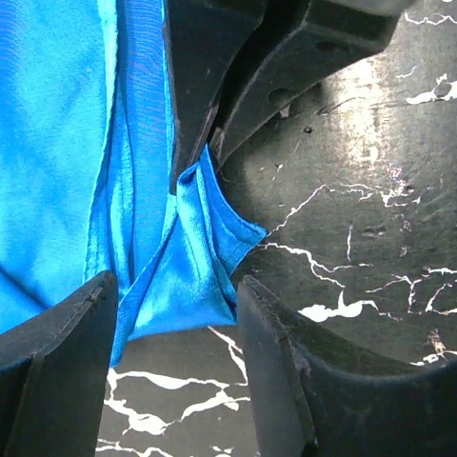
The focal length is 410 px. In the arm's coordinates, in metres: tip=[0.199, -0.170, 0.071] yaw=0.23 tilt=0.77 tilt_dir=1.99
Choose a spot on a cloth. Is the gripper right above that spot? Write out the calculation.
Cloth: at (59, 62)
Spot straight below the gripper: (184, 269)
Offset right in the picture: about -0.068 m
Offset up in the picture: about 0.093 m
Picture right, in the arm's axes = (cos(yaw), sin(yaw)) = (cos(0.23), sin(0.23)) = (0.974, 0.228)
Picture up, in the arm's axes = (-sin(yaw), cos(yaw)) = (-0.228, 0.974)
Move = offset right * picture right + offset up * picture up = -0.068 * (0.974, 0.228) + 0.093 * (-0.228, 0.974) = (-0.087, 0.075) m
New position = tip + move = (0.199, -0.170) + (-0.087, 0.075) = (0.112, -0.095) m
Distance to move = sqrt((-0.087)^2 + 0.075^2) = 0.115 m
Lined up (within 0.02 m)? 0.115 >= 0.02, so no
